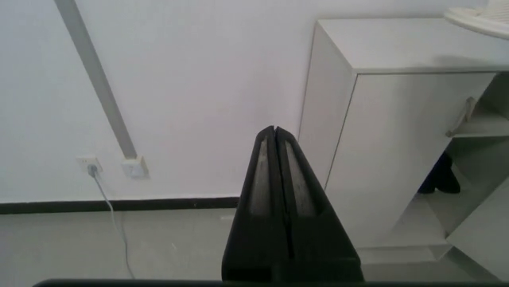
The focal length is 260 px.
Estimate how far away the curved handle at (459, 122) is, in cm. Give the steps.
Physical span ≈ 8.6 cm
Edge pixels: (452, 136), (474, 99)
Apparent span = √((474 - 452)² + (136 - 99)²) = 43 px
Depth = focal length · physical span / apparent span = 260 · 8.6 / 43 = 52.0 cm
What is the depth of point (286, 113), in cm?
84.8
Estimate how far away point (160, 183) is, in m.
1.048
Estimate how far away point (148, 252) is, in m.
1.033
